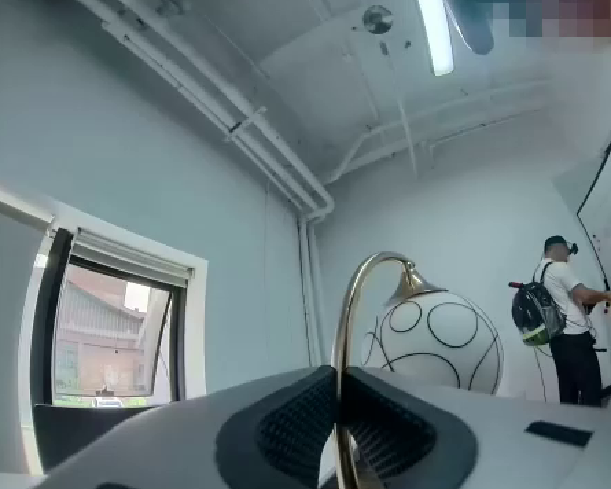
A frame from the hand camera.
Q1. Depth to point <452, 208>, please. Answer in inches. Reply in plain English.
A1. Along the camera's viewing axis, point <452, 208> is 71.7 in out.

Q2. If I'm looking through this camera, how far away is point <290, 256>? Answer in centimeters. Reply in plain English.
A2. Relative to the camera, point <290, 256> sits at a depth of 204.8 cm.

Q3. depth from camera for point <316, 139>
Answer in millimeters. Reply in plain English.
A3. The camera sees point <316, 139> at a depth of 2316 mm.

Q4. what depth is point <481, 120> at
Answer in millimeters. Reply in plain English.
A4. The depth of point <481, 120> is 1713 mm.

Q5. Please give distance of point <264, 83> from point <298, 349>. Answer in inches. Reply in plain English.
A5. Point <264, 83> and point <298, 349> sit about 96.4 in from each other.

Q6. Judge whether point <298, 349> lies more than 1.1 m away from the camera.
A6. Yes

